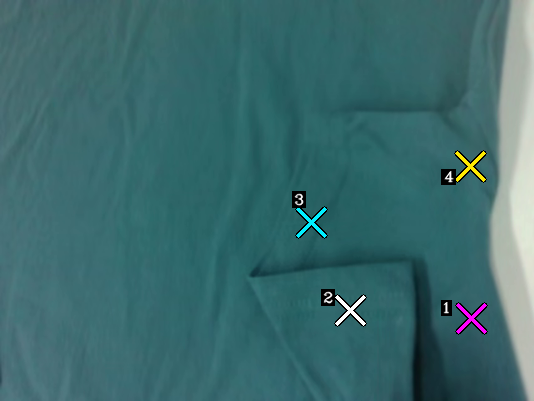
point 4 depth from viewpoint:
22.3 cm
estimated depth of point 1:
21.1 cm
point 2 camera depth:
23.3 cm
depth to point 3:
25.3 cm
